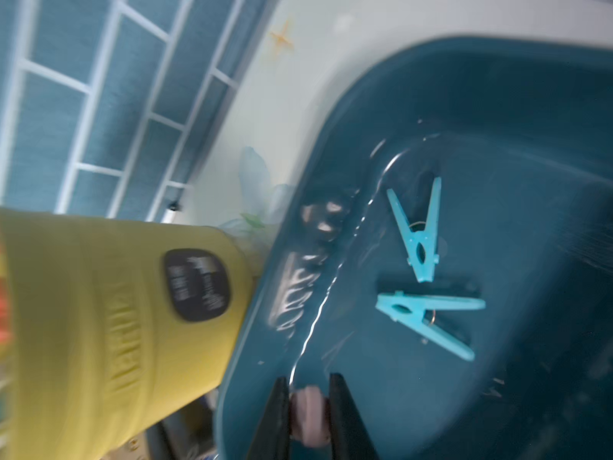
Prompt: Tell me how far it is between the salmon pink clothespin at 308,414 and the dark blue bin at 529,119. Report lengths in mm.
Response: 146 mm

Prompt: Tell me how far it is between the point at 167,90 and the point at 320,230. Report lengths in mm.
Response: 204 mm

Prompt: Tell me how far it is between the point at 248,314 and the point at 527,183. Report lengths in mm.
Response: 160 mm

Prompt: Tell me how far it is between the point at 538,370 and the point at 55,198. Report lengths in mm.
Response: 377 mm

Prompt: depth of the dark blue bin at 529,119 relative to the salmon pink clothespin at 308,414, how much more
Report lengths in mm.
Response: 47 mm

